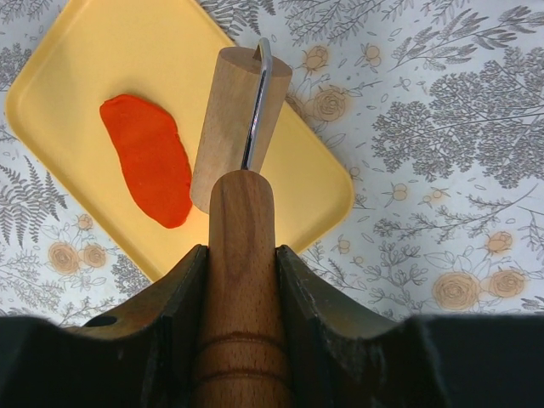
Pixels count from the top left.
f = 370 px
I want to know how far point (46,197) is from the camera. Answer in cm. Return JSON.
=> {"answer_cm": 38.1}
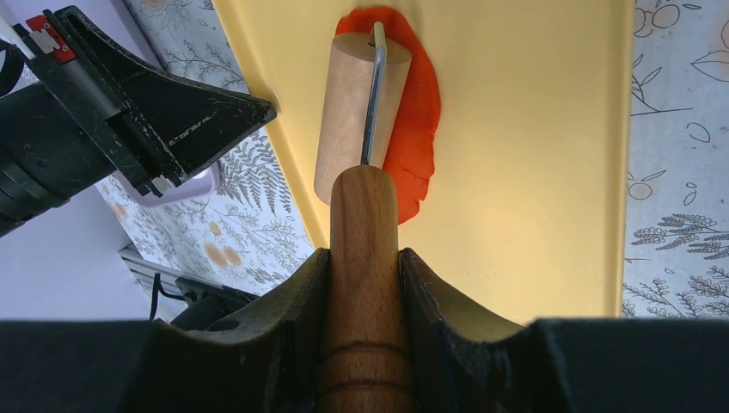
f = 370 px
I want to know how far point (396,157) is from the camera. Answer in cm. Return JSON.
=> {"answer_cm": 23.3}
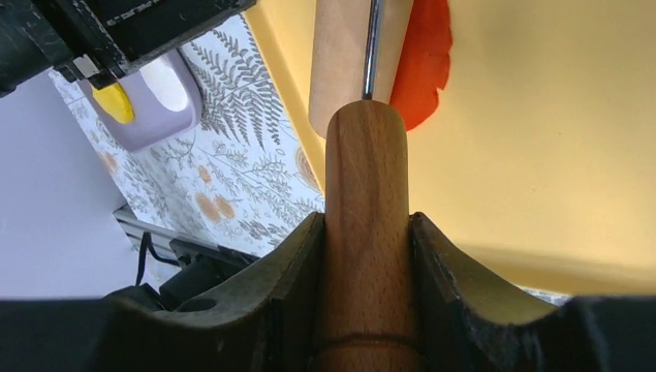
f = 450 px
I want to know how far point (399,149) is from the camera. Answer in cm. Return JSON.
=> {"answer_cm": 14.4}
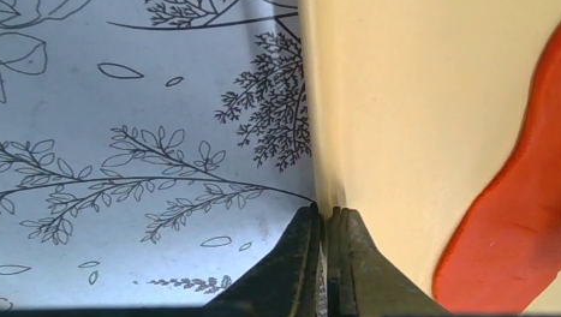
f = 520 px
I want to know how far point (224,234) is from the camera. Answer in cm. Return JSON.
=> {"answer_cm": 15.0}
